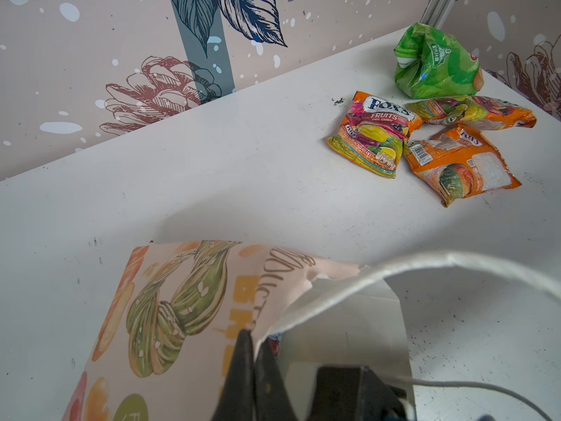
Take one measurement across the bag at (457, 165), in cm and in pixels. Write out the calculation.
Physical size ≈ 13.9 cm
Edge pixels: (420, 177), (499, 152)
Size in pixels = √((499 - 420)² + (177 - 152)²) = 83 px
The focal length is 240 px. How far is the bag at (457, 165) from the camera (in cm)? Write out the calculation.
Depth = focal length · physical size / size in pixels = 240 · 13.9 / 83 = 40.2 cm
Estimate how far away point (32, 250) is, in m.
0.40
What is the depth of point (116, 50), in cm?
41.9
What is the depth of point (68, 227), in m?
0.42
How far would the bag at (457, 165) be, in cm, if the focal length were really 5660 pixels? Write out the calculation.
Depth = focal length · physical size / size in pixels = 5660 · 13.9 / 83 = 947.9 cm
